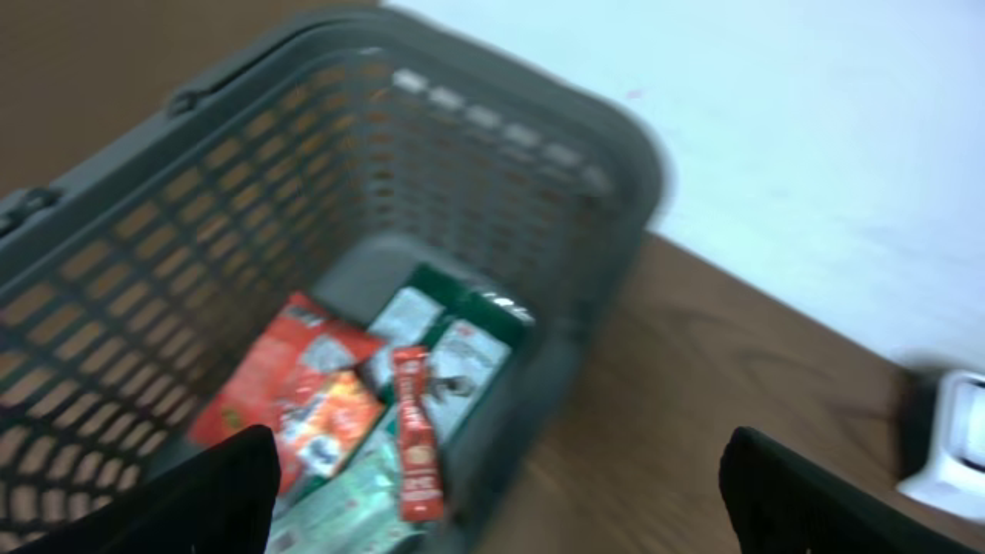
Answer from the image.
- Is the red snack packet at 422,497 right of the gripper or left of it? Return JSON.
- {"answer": "left"}
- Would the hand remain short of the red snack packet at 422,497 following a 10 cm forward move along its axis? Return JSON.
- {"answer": true}
